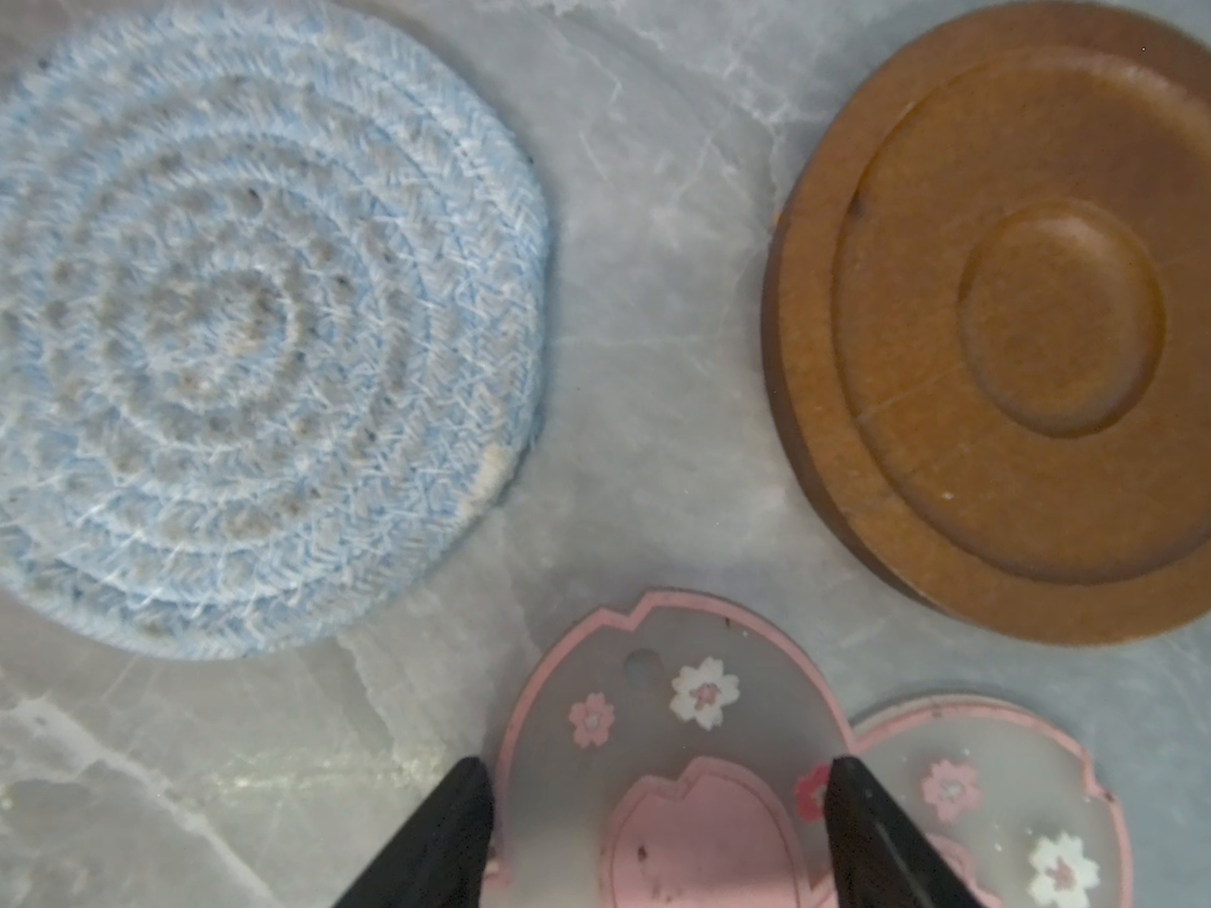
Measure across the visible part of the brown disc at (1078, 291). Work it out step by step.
Physical size: about 10.9 cm
Edges: (933, 604), (1195, 42)
Apparent size = sqrt((1195 - 933)^2 + (604 - 42)^2) = 620 px
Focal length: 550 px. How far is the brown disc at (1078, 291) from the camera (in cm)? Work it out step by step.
Distance = focal length * physical size / apparent size = 550 * 10.9 / 620 = 9.7 cm
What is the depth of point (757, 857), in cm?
10.3
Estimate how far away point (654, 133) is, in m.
0.105
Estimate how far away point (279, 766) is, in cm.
9.7
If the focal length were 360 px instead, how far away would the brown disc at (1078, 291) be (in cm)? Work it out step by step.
Distance = focal length * physical size / apparent size = 360 * 10.9 / 620 = 6.3 cm
